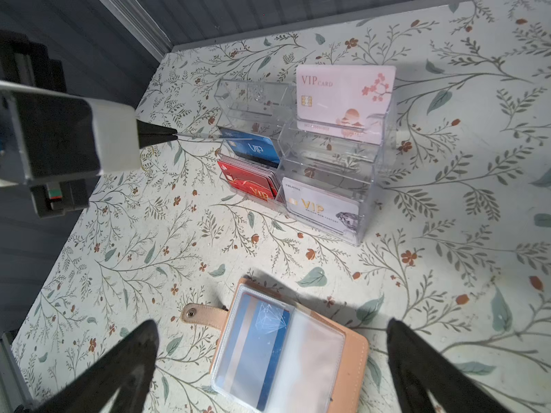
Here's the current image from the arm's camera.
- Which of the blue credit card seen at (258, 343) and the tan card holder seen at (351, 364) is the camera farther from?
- the blue credit card
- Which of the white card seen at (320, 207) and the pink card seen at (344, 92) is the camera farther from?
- the white card
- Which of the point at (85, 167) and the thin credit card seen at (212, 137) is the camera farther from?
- the thin credit card seen at (212, 137)
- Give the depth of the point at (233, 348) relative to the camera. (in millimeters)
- roughly 242 millimeters
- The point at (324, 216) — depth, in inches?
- roughly 9.8 inches
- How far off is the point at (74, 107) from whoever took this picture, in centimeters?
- roughly 9.1 centimeters
